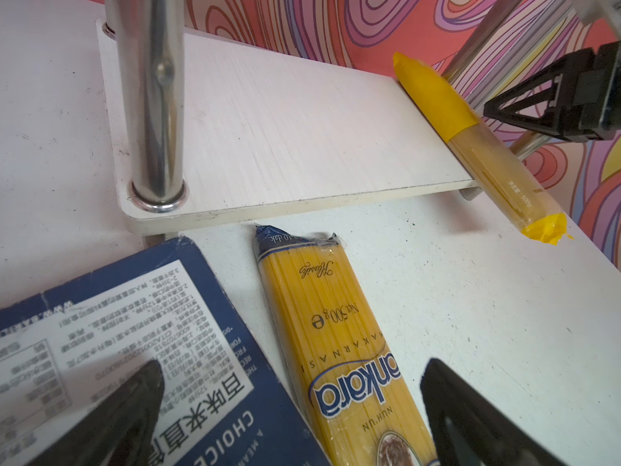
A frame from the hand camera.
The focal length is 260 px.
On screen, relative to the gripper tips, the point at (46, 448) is lower.
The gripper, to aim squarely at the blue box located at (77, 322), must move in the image up.
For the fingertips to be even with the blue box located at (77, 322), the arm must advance 11 mm.
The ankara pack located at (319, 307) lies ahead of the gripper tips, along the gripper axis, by 91 mm.
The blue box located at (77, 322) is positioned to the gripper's left.
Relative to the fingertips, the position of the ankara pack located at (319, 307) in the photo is higher.
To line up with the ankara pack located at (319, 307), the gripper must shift right.
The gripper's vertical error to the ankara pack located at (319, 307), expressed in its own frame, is 52 mm down.
